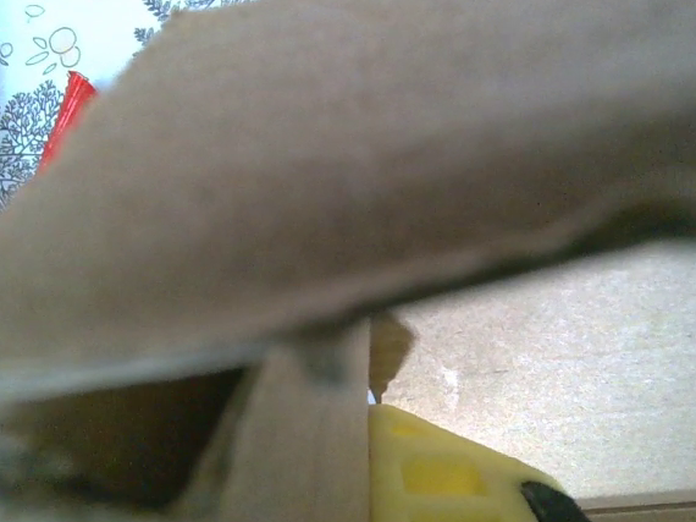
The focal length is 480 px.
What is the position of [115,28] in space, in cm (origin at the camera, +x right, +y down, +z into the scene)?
(-8.2, -8.2, 16.6)

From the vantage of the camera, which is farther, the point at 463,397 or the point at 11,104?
the point at 11,104

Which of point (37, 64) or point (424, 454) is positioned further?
point (37, 64)

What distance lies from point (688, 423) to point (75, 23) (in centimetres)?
23.2

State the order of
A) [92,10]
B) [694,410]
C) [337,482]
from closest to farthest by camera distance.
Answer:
[337,482]
[694,410]
[92,10]

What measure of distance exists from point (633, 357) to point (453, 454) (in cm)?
8.1

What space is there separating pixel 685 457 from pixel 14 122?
239 millimetres

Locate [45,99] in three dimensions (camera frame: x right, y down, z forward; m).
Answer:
(-0.110, -0.058, 0.171)

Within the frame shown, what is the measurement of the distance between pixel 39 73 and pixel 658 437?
0.231m

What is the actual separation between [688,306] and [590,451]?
4.6 centimetres

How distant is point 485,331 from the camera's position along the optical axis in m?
0.134

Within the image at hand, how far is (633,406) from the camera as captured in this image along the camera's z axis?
0.125 metres

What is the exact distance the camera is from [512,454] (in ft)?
0.428

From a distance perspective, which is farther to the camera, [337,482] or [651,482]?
[651,482]

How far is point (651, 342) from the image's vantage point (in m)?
0.125

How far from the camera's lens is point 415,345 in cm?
13.8

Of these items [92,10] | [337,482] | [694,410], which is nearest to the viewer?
[337,482]

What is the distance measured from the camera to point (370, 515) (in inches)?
2.36

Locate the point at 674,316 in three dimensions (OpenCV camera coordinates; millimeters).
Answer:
(86, 15, 124)

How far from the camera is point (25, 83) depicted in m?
0.173

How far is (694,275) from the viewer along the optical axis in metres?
0.124

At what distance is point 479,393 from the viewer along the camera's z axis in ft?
0.439

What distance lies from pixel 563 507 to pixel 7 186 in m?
0.197
